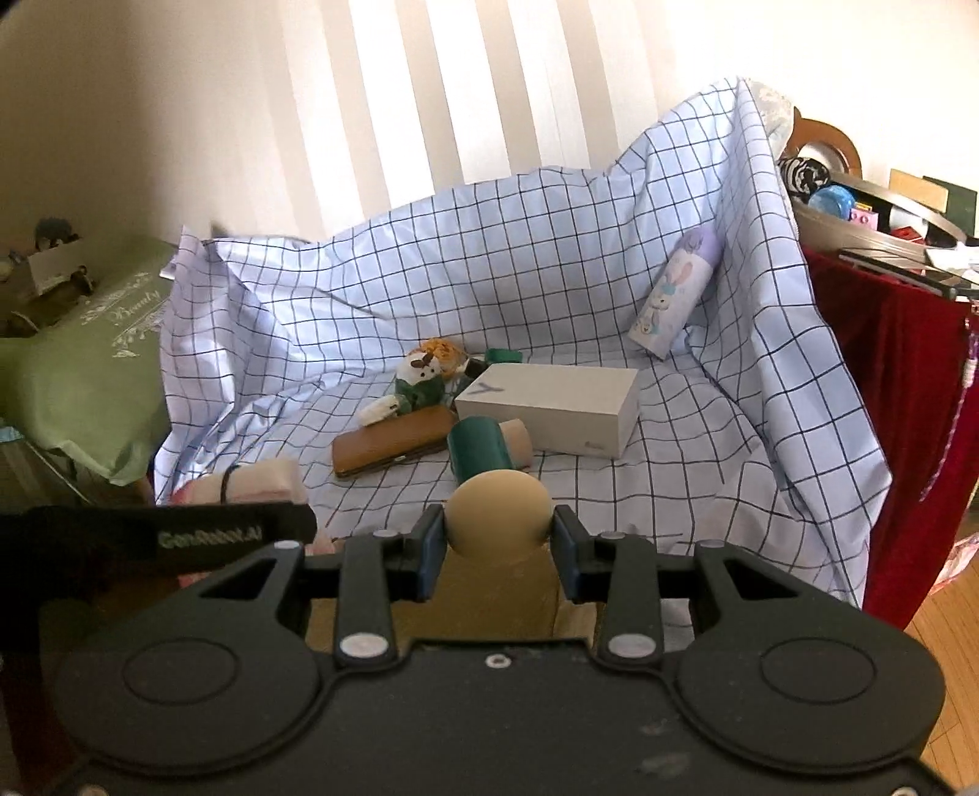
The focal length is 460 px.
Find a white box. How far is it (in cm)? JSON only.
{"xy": [579, 410], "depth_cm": 42.2}
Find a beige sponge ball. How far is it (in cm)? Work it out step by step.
Pixel: (497, 518)
Edges: (498, 469), (498, 563)
Span in the image = 563 − 469 = 94 px
Real span ≈ 2.8 cm
Depth = focal length × real span ÷ span in the image = 460 × 2.8 ÷ 94 = 13.7 cm
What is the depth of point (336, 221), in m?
0.706
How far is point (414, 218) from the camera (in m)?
0.651
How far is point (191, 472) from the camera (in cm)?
50.0
